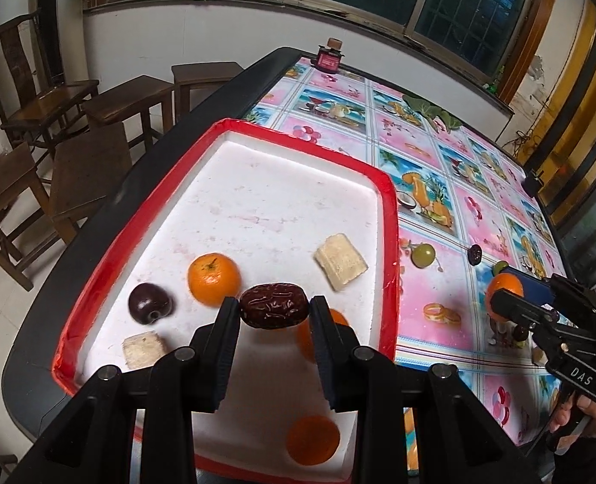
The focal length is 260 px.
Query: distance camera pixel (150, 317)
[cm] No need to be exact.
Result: 15
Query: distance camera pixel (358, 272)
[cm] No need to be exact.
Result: 19
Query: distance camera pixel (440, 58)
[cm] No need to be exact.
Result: 100
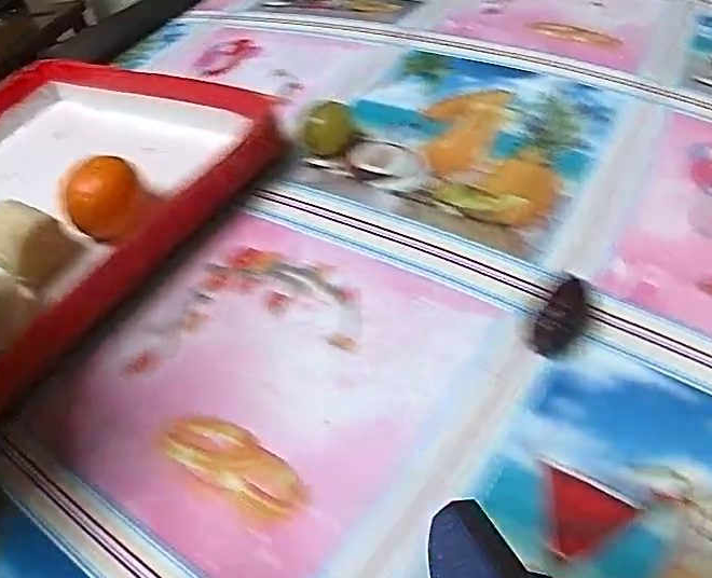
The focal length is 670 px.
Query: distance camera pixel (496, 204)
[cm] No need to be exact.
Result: 26
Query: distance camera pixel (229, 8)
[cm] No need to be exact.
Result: 45
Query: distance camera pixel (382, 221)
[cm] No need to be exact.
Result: 26
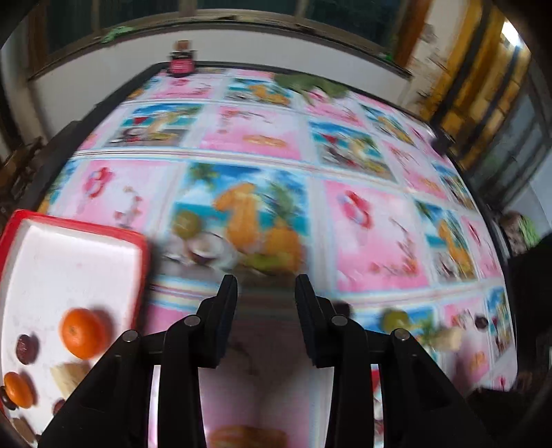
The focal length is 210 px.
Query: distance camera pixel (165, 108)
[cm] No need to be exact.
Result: 28
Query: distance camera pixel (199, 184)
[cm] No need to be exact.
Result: 20
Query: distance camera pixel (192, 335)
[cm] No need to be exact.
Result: 7
